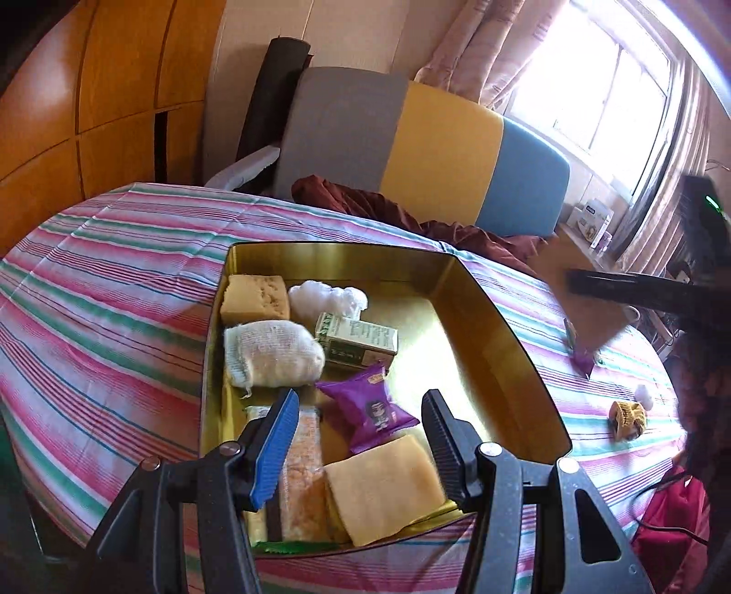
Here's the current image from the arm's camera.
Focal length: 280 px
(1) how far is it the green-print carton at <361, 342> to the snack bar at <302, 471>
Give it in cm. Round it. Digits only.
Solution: 11
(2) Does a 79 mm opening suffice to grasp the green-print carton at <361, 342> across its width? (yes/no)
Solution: yes
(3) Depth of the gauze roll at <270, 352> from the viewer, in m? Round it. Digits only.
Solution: 0.19
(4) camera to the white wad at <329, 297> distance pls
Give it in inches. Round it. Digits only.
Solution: 10
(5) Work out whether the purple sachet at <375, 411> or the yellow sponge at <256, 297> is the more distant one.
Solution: yellow sponge
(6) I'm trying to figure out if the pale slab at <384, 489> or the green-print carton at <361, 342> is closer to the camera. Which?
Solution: pale slab
